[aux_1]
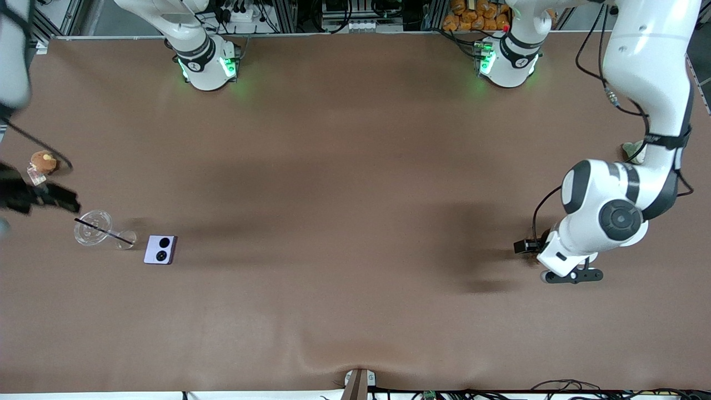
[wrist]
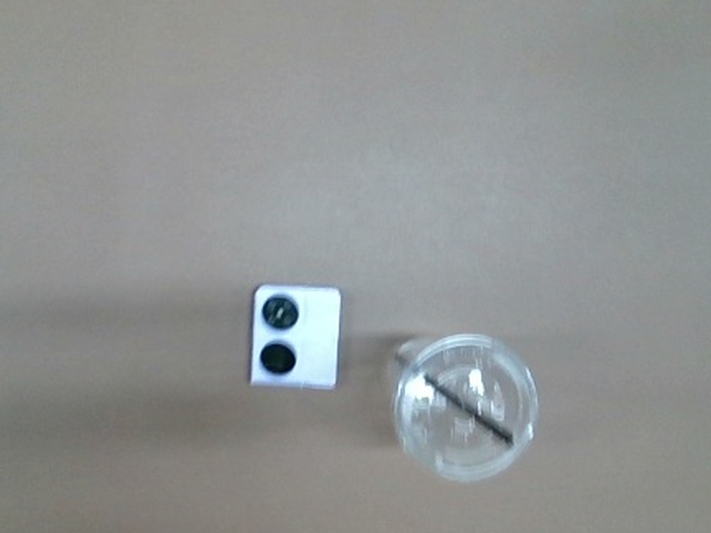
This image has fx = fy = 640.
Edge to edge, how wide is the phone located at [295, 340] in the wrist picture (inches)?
3.0

